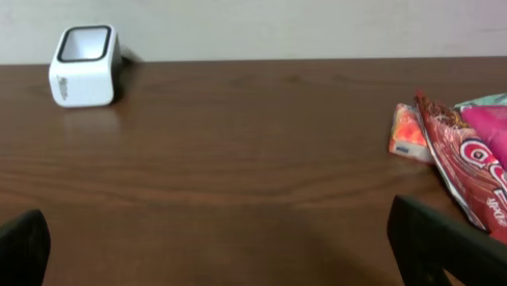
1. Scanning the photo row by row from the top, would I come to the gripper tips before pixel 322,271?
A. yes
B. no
A
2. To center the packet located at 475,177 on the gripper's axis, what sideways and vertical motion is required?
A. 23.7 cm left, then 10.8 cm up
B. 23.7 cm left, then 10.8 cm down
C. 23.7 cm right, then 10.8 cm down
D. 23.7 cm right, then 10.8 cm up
C
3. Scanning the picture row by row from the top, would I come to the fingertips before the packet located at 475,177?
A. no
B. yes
A
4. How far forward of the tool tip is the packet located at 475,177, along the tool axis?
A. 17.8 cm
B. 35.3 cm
A
